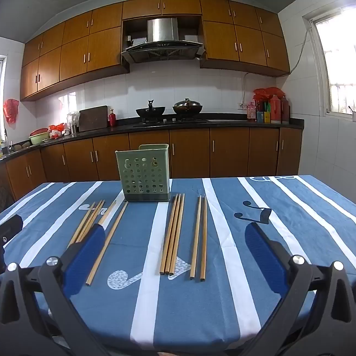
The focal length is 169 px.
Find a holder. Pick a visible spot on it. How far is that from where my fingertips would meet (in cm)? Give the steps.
Where the fingertips would meet: pixel (177, 225), depth ≈ 12.9 cm
Holder: pixel (143, 175), depth ≈ 42.0 cm
Forward = object depth − fingertip depth = 42.0 − 12.9 = 29.1 cm
Right of the fingertips ≈ -8.1 cm
Down from the fingertips ≈ -4.4 cm
Straight-line distance = √(forward² + right² + down²) = √(29.1² + (-8.1)² + (-4.4)²) = 30.5 cm
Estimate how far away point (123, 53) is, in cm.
132.8
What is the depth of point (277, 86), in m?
1.79
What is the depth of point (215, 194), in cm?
47.2
